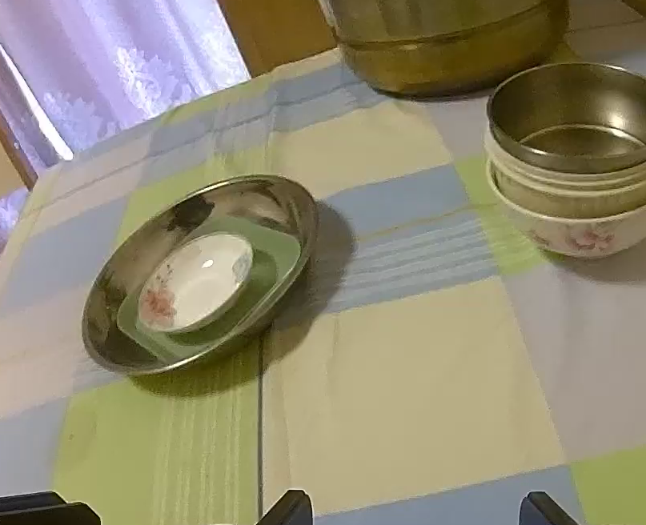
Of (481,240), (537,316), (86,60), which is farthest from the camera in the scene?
(86,60)

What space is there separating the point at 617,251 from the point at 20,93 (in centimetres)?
178.8

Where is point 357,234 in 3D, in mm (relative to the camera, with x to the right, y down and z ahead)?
(27, -22, 474)

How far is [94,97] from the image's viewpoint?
1.697m

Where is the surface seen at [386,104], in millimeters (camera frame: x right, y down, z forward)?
(63, -169, 621)

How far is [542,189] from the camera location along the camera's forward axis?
312 millimetres

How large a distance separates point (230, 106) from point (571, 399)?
1.987 ft

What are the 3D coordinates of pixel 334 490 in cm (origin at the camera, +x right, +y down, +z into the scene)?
(0.4, 12.6, 31.4)

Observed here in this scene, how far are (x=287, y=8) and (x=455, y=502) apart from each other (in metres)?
0.676

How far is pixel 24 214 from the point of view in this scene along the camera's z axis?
793 mm

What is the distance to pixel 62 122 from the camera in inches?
68.19

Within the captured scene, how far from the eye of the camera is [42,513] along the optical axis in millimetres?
169

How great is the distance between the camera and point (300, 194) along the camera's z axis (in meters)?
0.484

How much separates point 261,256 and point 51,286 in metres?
0.271

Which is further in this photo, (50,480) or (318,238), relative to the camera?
(318,238)

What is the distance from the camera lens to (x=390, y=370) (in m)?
0.362

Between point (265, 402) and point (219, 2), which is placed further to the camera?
point (219, 2)

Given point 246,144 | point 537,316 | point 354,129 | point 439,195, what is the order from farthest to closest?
point 246,144 → point 354,129 → point 439,195 → point 537,316

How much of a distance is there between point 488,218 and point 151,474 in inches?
11.87

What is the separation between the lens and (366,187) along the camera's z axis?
0.516 meters

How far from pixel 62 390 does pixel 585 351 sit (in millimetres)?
412

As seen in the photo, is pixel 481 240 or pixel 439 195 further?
pixel 439 195

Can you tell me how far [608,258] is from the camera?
363mm
